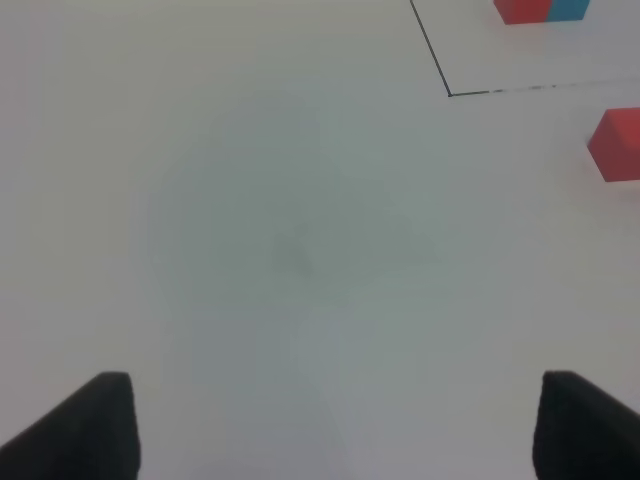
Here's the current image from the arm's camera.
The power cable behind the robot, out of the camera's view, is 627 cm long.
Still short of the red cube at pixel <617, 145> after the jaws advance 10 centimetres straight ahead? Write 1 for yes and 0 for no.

1

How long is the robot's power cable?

627 cm

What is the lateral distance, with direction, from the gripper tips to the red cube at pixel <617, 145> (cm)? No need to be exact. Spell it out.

right by twenty-two centimetres

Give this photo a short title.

Blocks at the Table's Edge

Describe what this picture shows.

A mostly empty pale surface is seen from above, with red and blue blocks and thin dark lines towards the upper right, and two dark gripper tips in the bottom corners.

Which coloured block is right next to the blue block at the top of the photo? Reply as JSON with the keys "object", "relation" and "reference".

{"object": "red block", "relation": "next to", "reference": "blue block"}

